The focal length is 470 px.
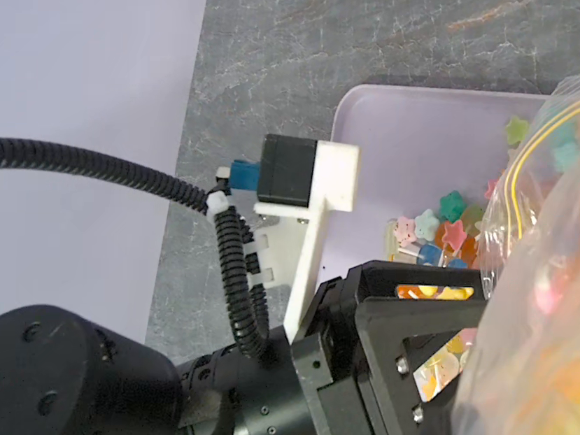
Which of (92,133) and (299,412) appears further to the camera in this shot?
(92,133)

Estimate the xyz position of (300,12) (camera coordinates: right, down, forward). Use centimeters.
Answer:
(1.4, -20.8, 52.1)

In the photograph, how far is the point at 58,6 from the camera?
63.4cm

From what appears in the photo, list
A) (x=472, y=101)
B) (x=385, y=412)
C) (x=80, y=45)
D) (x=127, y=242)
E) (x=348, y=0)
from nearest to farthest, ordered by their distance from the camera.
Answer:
(x=385, y=412), (x=472, y=101), (x=348, y=0), (x=80, y=45), (x=127, y=242)

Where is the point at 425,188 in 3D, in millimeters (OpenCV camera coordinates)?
(113, -22, 382)

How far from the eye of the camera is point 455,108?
0.360 metres

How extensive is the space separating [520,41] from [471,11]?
54mm

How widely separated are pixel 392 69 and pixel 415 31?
3.9 cm

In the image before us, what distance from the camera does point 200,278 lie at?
0.637 meters

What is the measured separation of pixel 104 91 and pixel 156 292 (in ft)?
0.813

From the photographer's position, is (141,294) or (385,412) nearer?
(385,412)

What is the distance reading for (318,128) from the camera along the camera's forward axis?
492 mm

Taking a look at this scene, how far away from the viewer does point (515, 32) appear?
328mm

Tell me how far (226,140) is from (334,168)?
0.423 m

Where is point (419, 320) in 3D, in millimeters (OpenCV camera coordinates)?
(53, 39, 189)

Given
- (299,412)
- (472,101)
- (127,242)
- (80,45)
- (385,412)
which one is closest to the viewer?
(385,412)

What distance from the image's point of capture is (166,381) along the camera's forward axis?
0.216 metres

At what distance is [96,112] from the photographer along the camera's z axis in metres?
0.687

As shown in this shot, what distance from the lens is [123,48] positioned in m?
0.683

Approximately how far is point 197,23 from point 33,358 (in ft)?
1.985

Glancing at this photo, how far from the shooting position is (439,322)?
191 mm

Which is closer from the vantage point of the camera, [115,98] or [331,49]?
[331,49]
